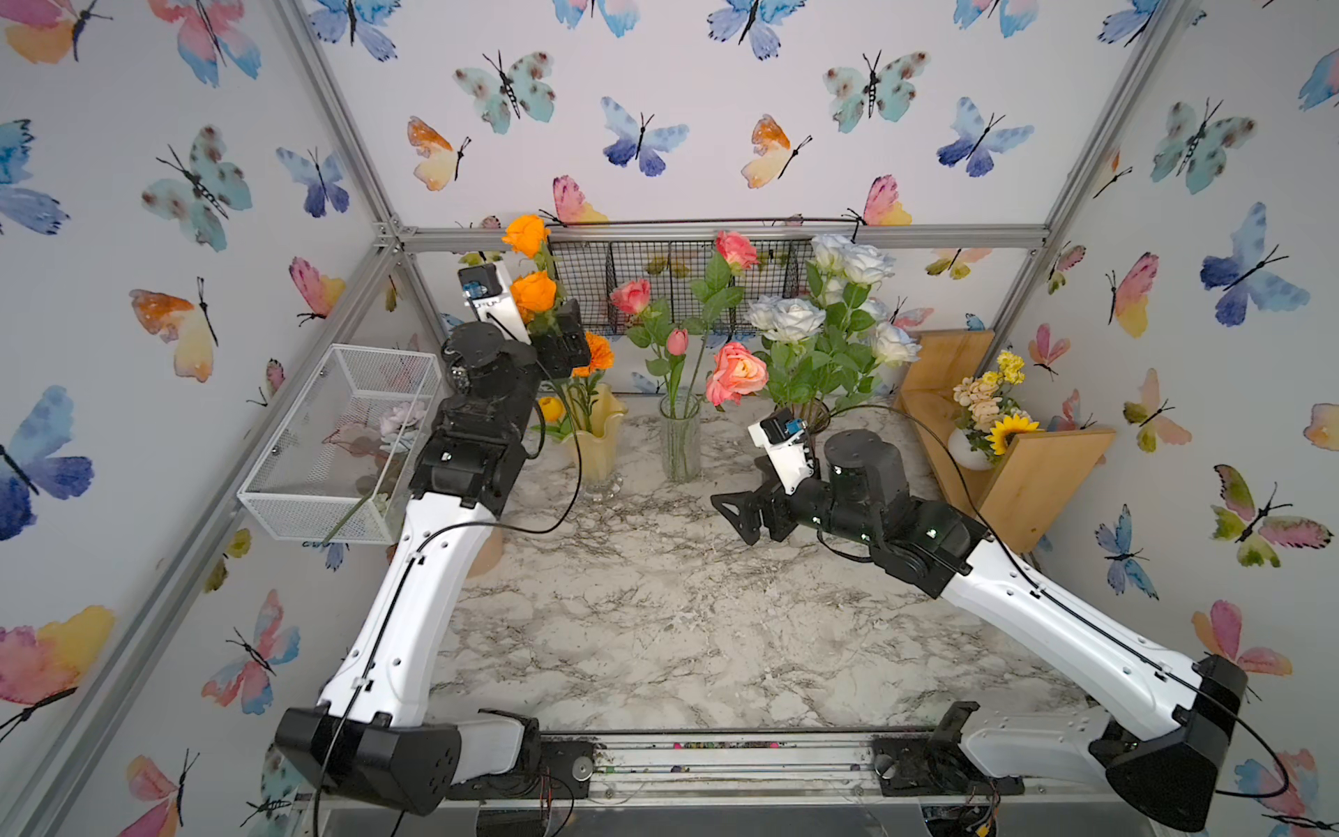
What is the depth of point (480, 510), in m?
0.47
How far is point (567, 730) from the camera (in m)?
0.79
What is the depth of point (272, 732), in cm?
37.6
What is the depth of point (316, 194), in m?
0.80
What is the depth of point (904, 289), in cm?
107.1
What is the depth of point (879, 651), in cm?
86.5
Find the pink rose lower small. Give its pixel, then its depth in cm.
(676, 342), 87.3 cm
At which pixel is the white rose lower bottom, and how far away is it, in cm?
(798, 369), 83.8 cm
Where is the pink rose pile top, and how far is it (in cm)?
(737, 372), 66.6 cm
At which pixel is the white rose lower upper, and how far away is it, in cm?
(762, 311), 81.3 cm
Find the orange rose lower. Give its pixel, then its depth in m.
(527, 236), 0.828 m
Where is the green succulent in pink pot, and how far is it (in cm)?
(484, 564), 96.0 cm
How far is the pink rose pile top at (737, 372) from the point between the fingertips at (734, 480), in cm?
14.2
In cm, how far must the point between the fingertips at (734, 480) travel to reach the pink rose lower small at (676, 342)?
29.4
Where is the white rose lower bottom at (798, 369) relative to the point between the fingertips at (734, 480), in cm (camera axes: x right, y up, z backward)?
11.4, 16.8, -14.4
